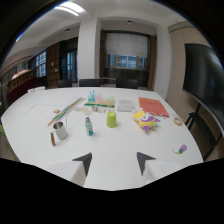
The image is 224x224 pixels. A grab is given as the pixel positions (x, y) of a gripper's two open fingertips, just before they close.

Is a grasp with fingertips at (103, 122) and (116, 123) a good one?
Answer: No

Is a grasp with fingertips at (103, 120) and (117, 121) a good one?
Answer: No

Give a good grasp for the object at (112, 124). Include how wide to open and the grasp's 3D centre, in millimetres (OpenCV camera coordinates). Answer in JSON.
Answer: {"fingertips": [[105, 117], [117, 118]], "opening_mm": 82, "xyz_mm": [-4, 34, 571]}

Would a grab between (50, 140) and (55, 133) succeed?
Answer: Yes

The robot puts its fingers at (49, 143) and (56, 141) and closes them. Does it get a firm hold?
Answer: No

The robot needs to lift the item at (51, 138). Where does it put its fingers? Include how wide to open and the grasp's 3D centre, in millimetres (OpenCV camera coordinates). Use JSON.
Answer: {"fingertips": [[49, 135], [55, 139]], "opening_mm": 55, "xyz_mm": [-336, 140, 394]}

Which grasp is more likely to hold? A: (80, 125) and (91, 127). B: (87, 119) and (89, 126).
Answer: B

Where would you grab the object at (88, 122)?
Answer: [[83, 121], [93, 124]]

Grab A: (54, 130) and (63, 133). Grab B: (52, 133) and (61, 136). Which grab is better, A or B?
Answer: A

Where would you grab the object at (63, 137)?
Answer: [[54, 133], [66, 128]]

